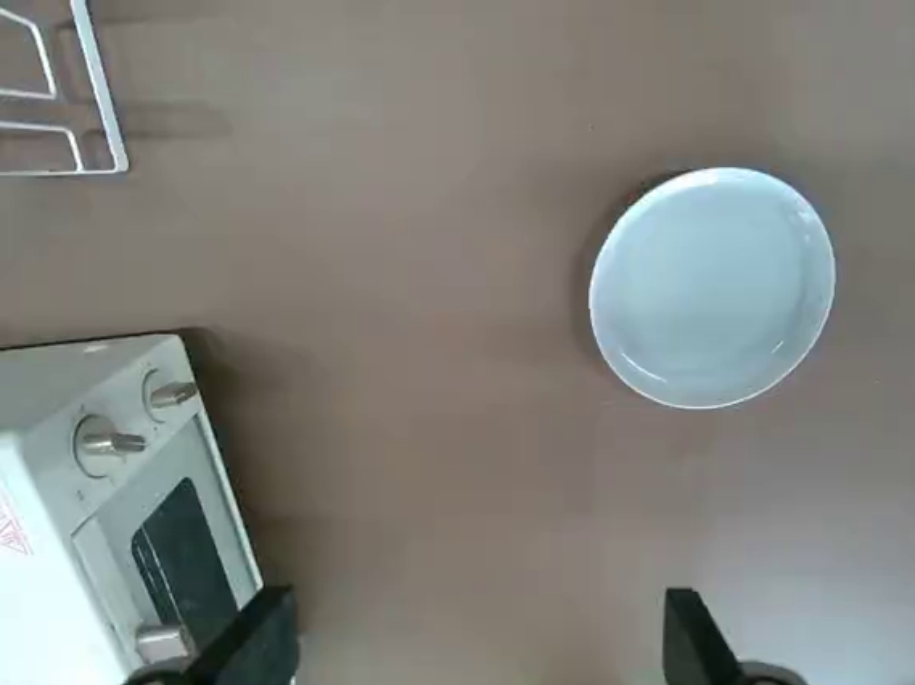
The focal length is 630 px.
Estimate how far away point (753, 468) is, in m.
0.551
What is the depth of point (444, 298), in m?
0.488
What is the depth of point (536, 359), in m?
0.508
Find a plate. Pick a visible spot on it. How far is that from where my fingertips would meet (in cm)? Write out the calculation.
Where the fingertips would meet: at (484, 597), depth ≈ 15.6 cm
Plate: at (713, 285), depth ≈ 48.2 cm
Forward = object depth − fingertip depth = 48.2 − 15.6 = 32.6 cm
Right of the fingertips ≈ 16.0 cm
Down from the fingertips ≈ -13.5 cm
Total distance = √(forward² + right² + down²) = √(32.6² + 16.0² + (-13.5)²) = 38.7 cm
